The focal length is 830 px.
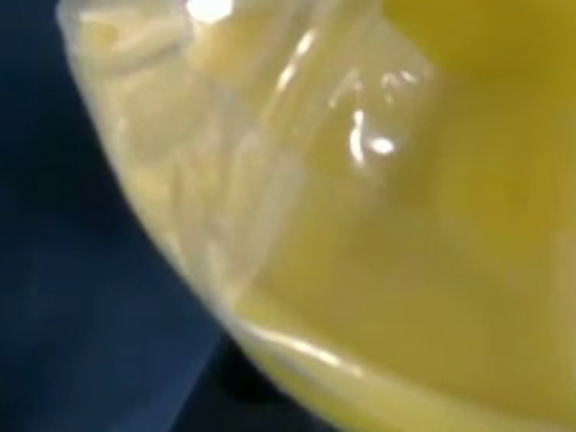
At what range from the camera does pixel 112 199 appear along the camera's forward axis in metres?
0.33

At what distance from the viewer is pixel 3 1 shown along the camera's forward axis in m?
0.38

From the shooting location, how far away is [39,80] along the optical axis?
358mm

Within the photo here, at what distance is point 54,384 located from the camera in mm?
291

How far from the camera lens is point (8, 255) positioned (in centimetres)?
32.0

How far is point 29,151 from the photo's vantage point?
34.2 cm

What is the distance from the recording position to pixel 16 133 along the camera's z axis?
1.138ft
